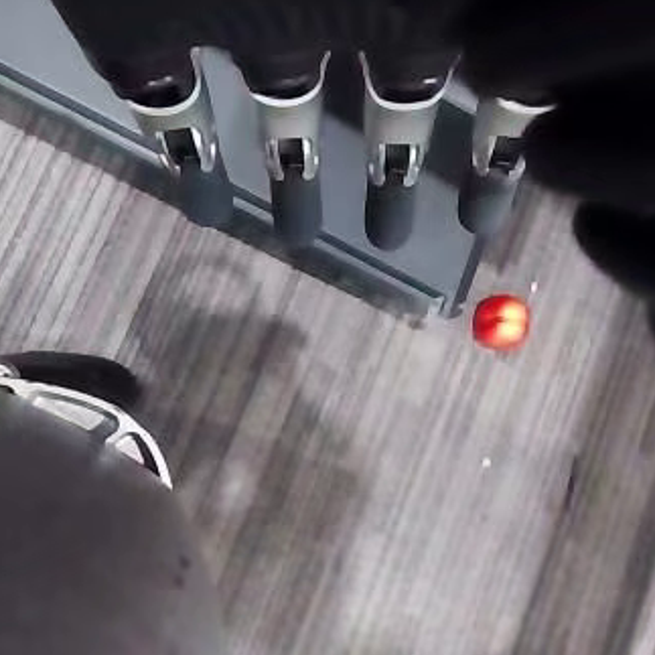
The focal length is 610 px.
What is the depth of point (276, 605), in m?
0.625
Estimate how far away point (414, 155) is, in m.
0.152
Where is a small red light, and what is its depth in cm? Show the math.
Pixel: (503, 321)
Edges: (473, 323), (530, 323)
Size in the image = 530 - 473 = 57 px
True size: about 6.1 cm
Depth = focal length * true size / size in the image = 610 * 6.1 / 57 = 65.3 cm
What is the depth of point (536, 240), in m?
0.736
